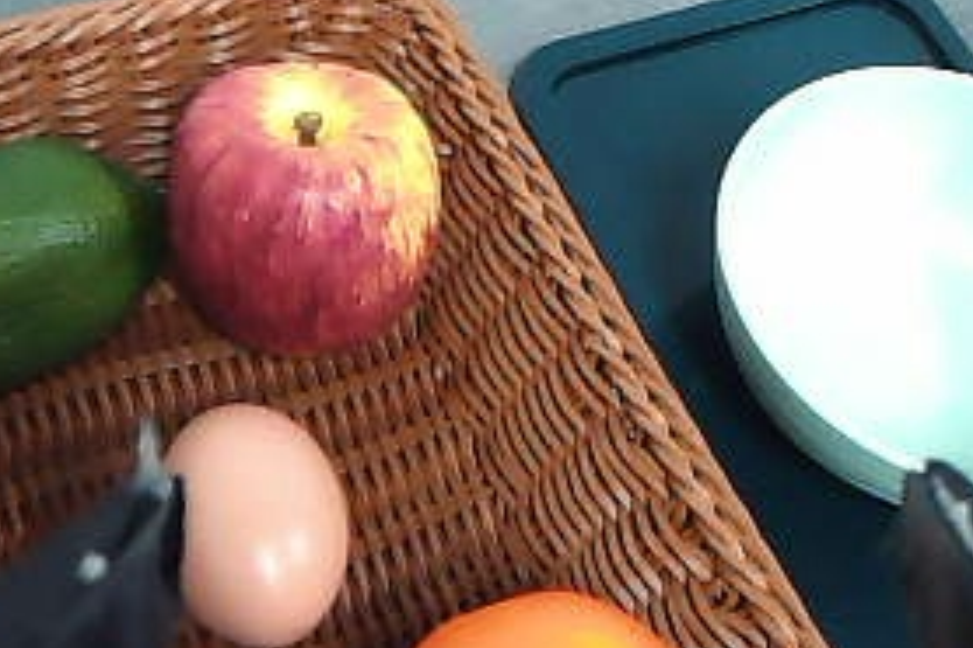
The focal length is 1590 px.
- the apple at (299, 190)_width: 2.7 inches.
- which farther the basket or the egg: The basket.
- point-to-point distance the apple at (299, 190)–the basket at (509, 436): 3.6 inches.
